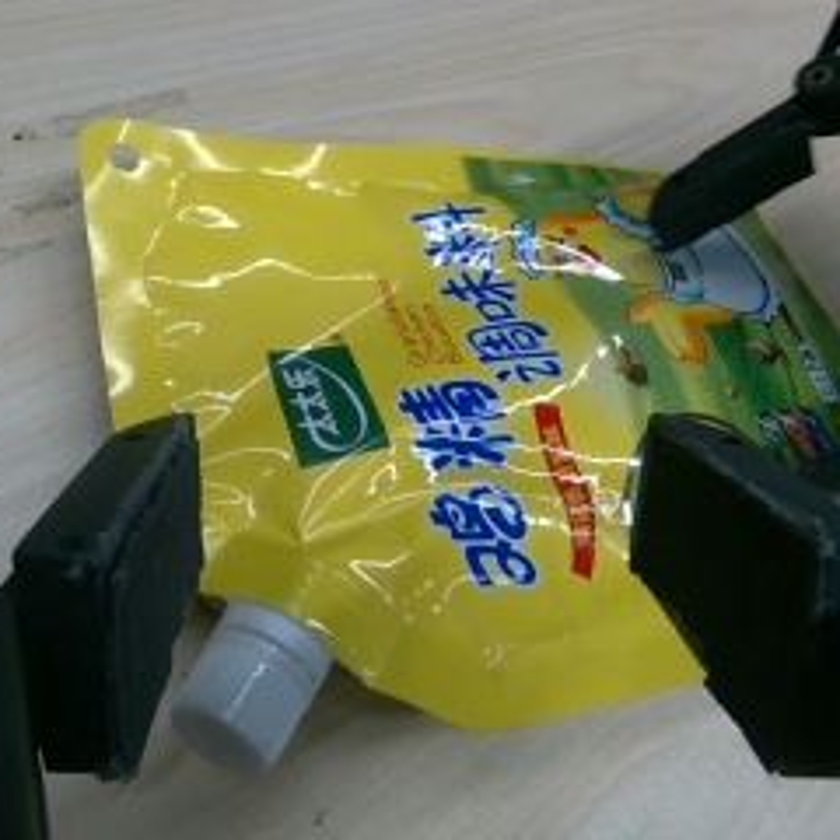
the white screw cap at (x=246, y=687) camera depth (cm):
13
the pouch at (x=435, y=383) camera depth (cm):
16
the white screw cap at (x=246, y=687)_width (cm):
2
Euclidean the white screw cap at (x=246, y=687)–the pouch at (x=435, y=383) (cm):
7
